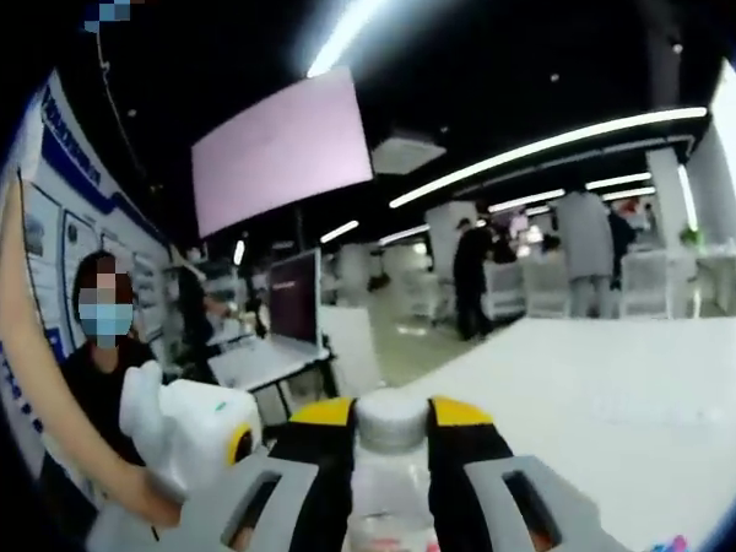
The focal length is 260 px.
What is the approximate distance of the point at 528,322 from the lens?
913mm

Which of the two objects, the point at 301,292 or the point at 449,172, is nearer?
the point at 301,292

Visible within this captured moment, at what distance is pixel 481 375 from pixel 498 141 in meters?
3.87

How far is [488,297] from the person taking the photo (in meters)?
2.51

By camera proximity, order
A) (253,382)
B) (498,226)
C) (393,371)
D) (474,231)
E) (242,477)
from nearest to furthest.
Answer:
(242,477) < (253,382) < (393,371) < (474,231) < (498,226)

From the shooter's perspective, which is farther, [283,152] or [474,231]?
[474,231]

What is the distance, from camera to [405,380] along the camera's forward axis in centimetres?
224.7

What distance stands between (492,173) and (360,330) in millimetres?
4339

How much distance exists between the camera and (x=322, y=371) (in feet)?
2.44

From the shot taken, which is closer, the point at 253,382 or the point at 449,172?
the point at 253,382

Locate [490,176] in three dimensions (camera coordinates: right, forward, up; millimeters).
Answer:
(2417, 4549, 2045)

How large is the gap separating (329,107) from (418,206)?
194.01 inches

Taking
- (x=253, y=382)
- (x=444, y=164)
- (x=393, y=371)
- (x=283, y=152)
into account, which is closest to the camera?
(x=253, y=382)

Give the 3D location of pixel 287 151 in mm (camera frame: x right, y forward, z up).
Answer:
(-206, 579, 312)

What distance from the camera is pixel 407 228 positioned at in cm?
535.3

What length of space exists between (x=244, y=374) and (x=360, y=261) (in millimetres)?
4984

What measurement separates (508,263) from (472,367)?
2100 millimetres

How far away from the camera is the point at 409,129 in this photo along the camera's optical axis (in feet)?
9.07

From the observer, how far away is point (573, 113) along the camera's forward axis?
6.952 feet

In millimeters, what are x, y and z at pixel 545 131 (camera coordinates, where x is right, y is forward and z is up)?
(2502, 2681, 2138)

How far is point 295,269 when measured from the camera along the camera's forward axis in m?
0.69

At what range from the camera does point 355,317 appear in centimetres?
204.8

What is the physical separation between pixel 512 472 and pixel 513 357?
732 millimetres
